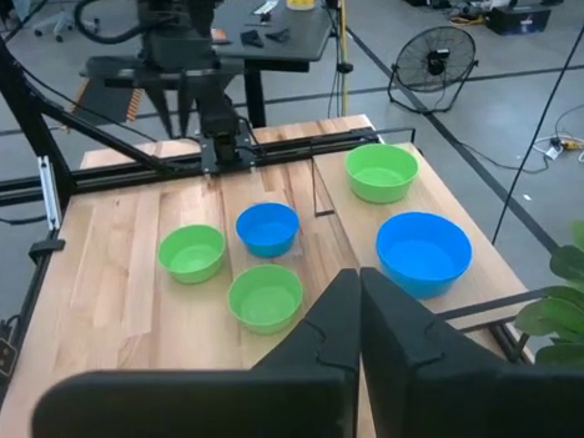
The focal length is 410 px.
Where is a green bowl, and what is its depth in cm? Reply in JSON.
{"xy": [381, 165], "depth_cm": 69.9}
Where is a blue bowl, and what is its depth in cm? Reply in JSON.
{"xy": [267, 223], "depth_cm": 82.2}
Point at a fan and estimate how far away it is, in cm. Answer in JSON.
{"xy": [437, 63], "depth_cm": 282.3}
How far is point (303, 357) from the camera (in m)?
0.060
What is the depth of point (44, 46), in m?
3.948
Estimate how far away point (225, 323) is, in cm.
65.4
